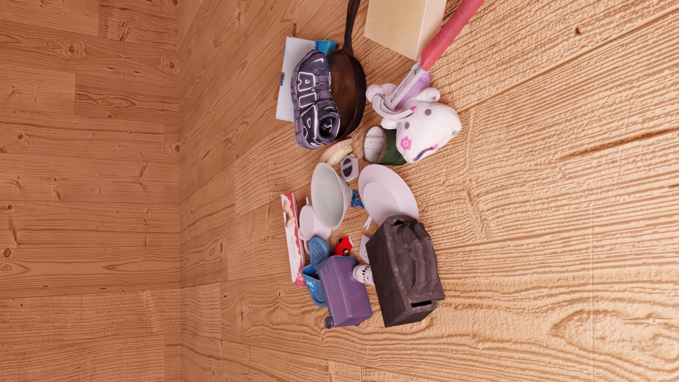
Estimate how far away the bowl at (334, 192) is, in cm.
123.9
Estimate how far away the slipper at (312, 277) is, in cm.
129.6
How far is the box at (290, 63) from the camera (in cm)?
140.2
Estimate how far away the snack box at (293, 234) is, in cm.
143.5
